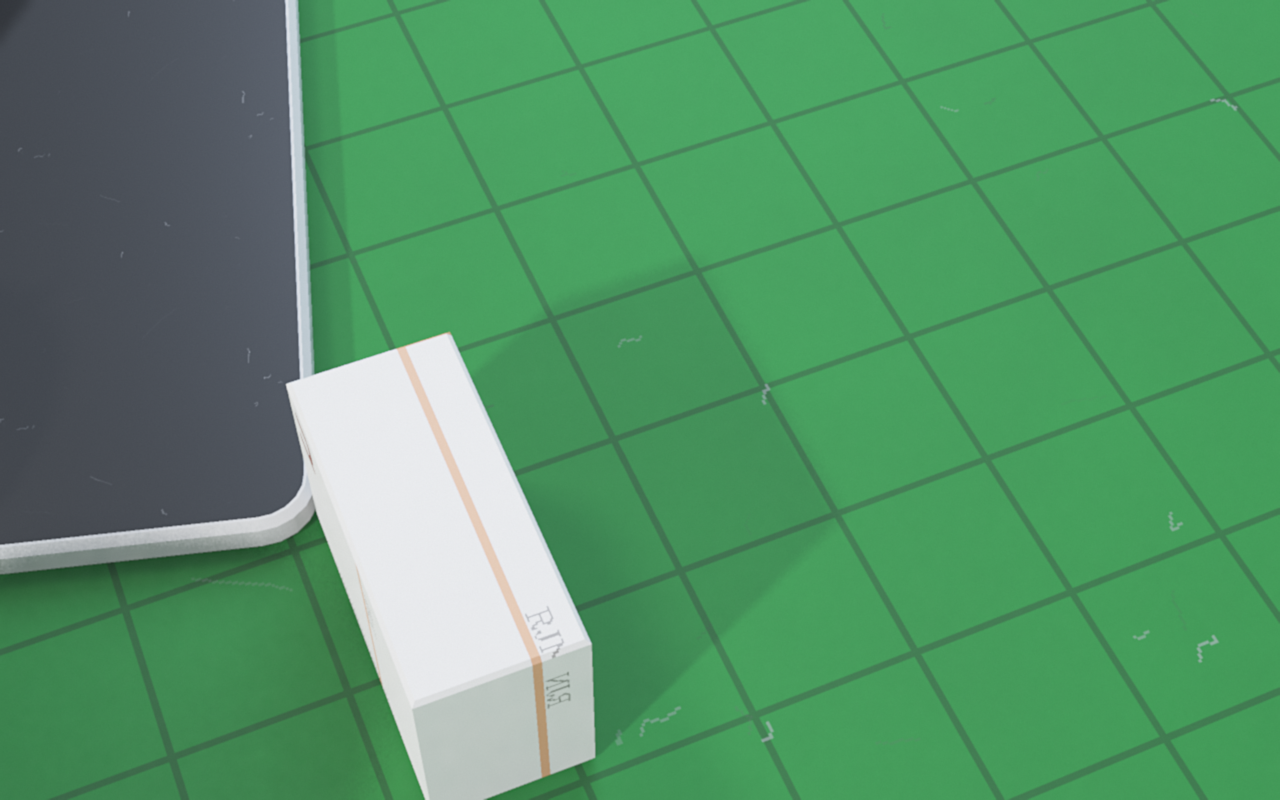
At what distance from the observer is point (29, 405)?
378 millimetres

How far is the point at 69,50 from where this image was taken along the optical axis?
1.423 feet

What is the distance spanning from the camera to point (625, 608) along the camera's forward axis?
36.2cm

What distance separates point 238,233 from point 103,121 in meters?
0.045

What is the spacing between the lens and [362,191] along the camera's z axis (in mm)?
421

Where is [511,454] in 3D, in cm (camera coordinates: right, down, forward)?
(-2.5, 1.0, 38.2)

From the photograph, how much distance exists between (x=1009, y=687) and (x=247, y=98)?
0.202 m

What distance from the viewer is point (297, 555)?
368mm

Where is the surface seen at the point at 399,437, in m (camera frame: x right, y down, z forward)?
(-0.040, 0.006, 0.333)

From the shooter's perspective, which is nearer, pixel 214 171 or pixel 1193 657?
pixel 1193 657

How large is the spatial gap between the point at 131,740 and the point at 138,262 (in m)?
0.102

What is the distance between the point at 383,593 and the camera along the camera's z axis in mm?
315

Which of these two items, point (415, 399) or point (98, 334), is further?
point (98, 334)

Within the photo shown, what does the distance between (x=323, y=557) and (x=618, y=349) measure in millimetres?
73

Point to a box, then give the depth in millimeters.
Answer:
[446, 572], 318 millimeters

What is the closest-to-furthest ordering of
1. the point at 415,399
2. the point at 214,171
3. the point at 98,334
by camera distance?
1. the point at 415,399
2. the point at 98,334
3. the point at 214,171

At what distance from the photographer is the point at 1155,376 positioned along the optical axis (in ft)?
1.289

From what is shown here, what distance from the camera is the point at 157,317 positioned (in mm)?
390
